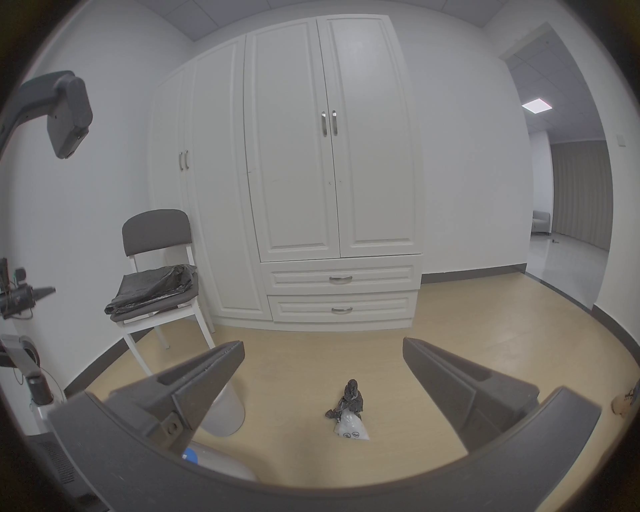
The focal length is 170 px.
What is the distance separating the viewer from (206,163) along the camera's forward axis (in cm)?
72.4

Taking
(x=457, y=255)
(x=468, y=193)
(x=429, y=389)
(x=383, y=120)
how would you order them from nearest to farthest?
(x=429, y=389), (x=383, y=120), (x=468, y=193), (x=457, y=255)

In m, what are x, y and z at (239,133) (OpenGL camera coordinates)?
(-0.382, 0.585, -0.669)

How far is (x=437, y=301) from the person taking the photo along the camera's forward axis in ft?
3.562

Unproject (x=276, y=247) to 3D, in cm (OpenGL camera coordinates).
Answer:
(-20.9, 4.4, -82.1)

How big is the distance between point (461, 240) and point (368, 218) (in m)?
1.071

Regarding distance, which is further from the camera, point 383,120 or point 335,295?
point 335,295

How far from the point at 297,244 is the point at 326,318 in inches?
17.02

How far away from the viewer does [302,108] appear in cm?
61.3

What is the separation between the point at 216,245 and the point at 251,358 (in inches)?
24.45

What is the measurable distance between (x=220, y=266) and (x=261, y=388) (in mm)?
658

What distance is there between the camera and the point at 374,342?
2.734ft

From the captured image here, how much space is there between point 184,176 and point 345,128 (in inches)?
34.42

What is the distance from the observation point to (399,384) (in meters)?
0.570

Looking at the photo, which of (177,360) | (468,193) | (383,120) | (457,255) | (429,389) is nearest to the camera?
(429,389)

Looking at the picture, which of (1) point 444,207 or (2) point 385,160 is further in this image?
(1) point 444,207

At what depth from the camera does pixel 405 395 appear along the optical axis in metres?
0.516

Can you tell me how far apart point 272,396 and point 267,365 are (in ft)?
0.586

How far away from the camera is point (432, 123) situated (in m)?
0.962

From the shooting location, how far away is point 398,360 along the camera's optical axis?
689 mm

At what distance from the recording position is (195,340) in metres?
0.874

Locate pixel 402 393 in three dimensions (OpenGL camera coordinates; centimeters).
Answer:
(32.3, -53.1, -52.7)
